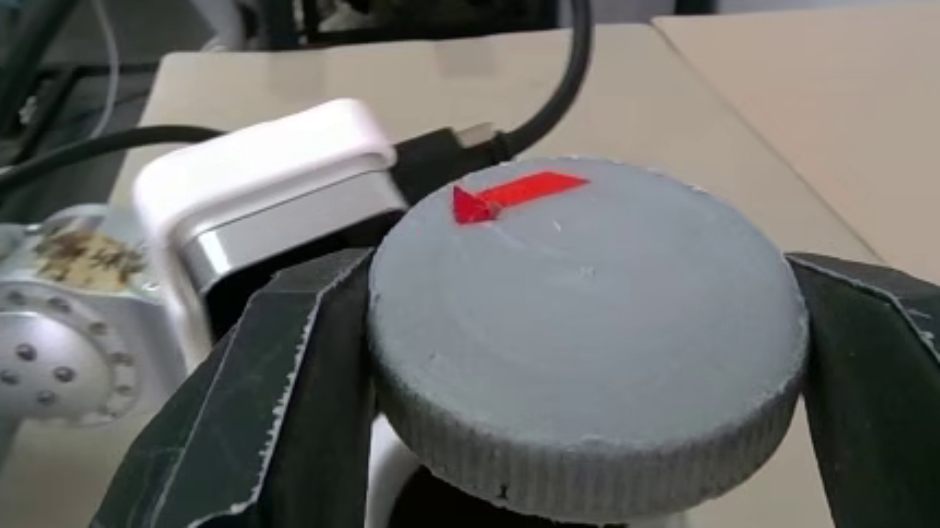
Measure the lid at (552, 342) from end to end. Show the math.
Actual size ≈ 4.4 cm
Edges: (371, 342), (808, 342)
Apparent size = 808 - 371 = 437 px
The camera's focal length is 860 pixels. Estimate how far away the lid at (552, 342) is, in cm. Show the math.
Distance from the camera = focal length × actual size / apparent size = 860 × 4.4 / 437 = 8.7 cm
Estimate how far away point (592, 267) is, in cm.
9.7
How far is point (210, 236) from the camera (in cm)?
13.8
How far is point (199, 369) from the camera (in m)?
0.071
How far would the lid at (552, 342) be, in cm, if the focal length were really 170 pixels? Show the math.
Distance from the camera = focal length × actual size / apparent size = 170 × 4.4 / 437 = 1.7 cm
